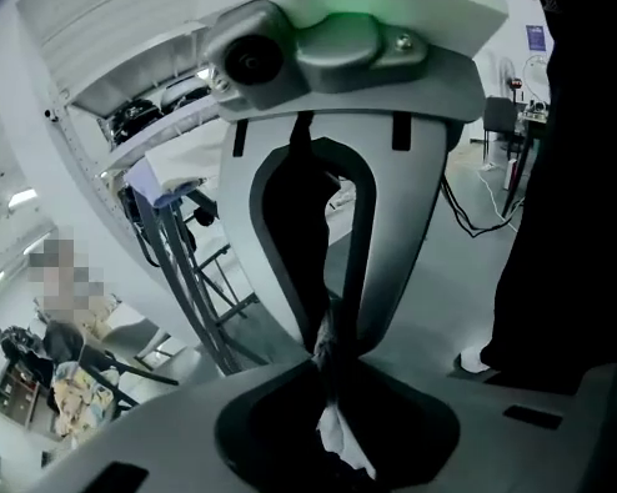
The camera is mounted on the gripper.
Is the point at 337,245 or is the point at 456,301 the farther one from the camera?
point at 337,245
Depth of the point at 334,262 from the viewer? Report lengths in inches. Just the number.
51.8
Let me know the depth of the point at 405,171. Report lengths in inches. Just the number.
2.9
Given the point at 289,318 and the point at 206,352, return the one closer to the camera.
point at 289,318
distance from camera to the point at 187,164? Report lengths in inches. Just the number.
9.5
